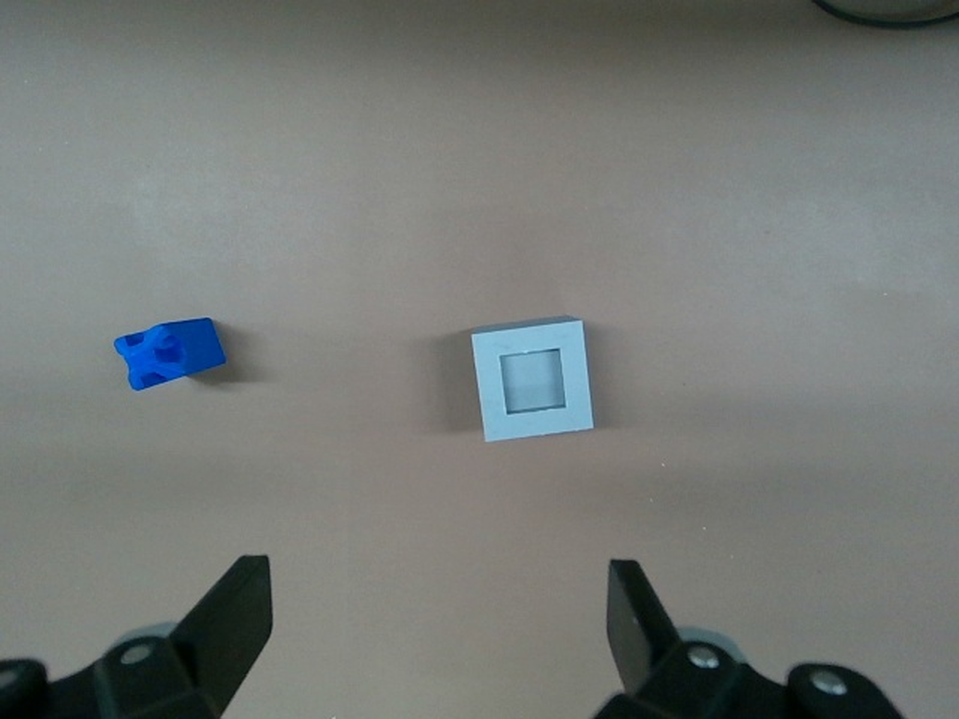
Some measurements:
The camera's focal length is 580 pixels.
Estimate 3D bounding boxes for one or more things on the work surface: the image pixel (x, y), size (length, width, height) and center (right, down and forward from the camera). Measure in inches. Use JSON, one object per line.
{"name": "blue plastic block", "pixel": [168, 351], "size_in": [2.1, 1.8, 3.5], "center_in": [-10.4, -0.3, 19.8]}

